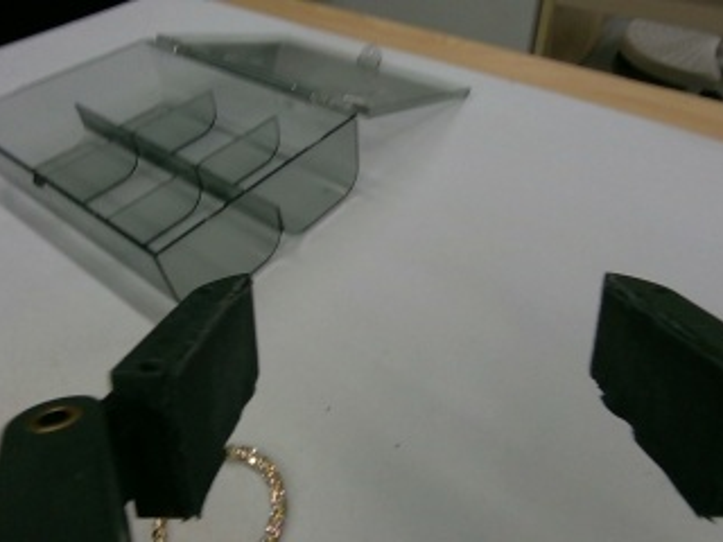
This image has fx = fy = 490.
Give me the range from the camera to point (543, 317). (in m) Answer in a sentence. From the viewpoint of this photo, point (543, 317) is 0.210 metres away.
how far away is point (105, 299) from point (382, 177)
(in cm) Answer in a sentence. Between point (382, 177) and point (105, 299), the distance is 15.7 centimetres.
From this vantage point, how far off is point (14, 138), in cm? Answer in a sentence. Point (14, 138) sits 29.2 centimetres from the camera.
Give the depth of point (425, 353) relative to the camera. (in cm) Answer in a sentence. Point (425, 353) has a depth from the camera of 20.1 centimetres.
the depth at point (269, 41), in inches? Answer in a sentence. The range from the camera to point (269, 41) is 16.4 inches.
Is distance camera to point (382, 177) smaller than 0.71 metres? yes
